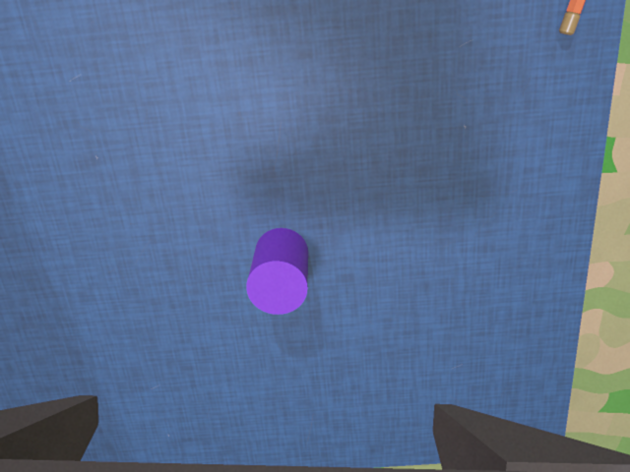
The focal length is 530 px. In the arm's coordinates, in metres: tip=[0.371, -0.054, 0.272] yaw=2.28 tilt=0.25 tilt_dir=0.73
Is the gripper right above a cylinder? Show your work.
Cylinder: at (279, 271)
Where the gripper would land: (294, 180)
Offset right in the image ≈ -0.006 m
Offset up in the image ≈ -0.036 m
Image right, in the arm's axes = (cos(yaw), sin(yaw)) = (cos(2.28), sin(2.28)) = (-0.651, 0.759)
Image up, in the arm's axes = (-sin(yaw), cos(yaw)) = (-0.759, -0.651)
Move = offset right * image right + offset up * image up = -0.006 * (-0.651, 0.759) + (-0.036) * (-0.759, -0.651) = (0.031, 0.019) m
Target = tip + move = (0.371, -0.054) + (0.031, 0.019) = (0.402, -0.035) m
Distance to move = sqrt(0.031^2 + 0.019^2) = 0.036 m
Lined up (within 0.02 m)? 0.036 >= 0.02, so no
